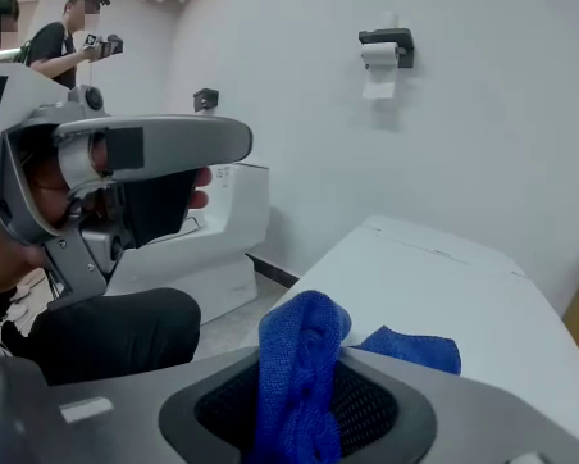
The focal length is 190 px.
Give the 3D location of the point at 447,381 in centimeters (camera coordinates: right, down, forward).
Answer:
(6.0, 5.6, 4.8)

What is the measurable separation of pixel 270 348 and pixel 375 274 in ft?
0.662

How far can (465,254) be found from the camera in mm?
317

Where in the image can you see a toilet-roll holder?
(384, 48)

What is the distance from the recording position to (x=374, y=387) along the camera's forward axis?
2.17 inches

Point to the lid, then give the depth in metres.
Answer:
[454, 300], 0.187 metres

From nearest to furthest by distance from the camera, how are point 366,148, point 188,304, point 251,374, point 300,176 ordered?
1. point 251,374
2. point 188,304
3. point 366,148
4. point 300,176

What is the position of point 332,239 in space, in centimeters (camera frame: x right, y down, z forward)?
(18.4, 2.9, 81.5)

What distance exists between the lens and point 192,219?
595mm

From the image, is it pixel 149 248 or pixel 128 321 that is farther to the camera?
pixel 149 248

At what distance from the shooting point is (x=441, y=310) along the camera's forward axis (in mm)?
172

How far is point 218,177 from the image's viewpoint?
707mm

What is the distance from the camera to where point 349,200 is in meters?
0.735

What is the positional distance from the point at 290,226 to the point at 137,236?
82.8cm

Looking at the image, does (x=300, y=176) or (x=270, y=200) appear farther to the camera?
(x=270, y=200)

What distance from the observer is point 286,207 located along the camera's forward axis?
3.099 ft

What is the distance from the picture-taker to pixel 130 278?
490 mm

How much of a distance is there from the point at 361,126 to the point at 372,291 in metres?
0.660

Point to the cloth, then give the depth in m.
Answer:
(296,399), 0.069 m

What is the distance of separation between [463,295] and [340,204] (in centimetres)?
60.2
